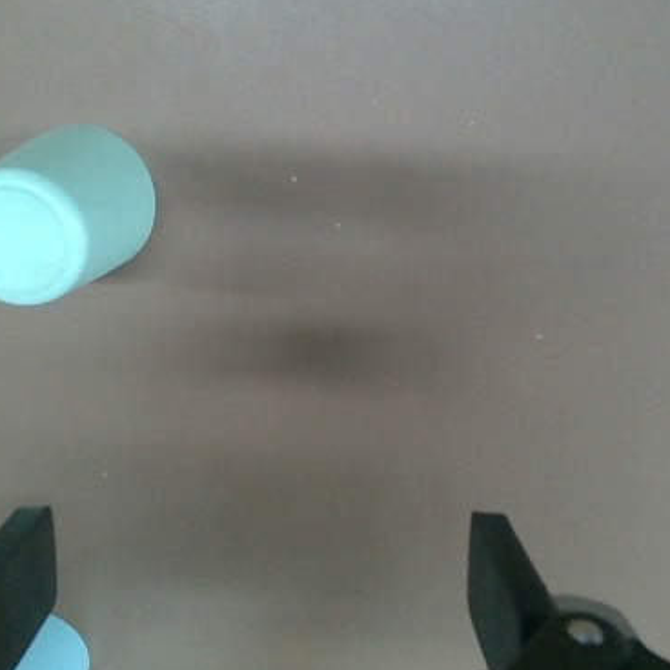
> Turned upside down, would this picture show the light blue cup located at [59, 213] on the gripper's right?
yes
> If the gripper swept sideways toward the light blue cup, which of its sides, left or right, would the gripper reach last, as seen from the camera?
left
